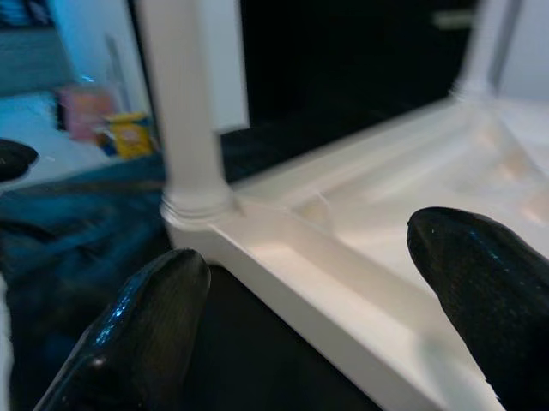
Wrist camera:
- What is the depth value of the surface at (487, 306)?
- 6.9 cm.
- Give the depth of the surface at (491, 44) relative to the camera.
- 46.0 cm.
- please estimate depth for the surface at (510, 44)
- 52.9 cm.
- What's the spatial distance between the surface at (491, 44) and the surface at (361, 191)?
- 31.0 cm.
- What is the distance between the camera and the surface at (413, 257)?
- 10.2 cm.
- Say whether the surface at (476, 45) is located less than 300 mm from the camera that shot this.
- No.
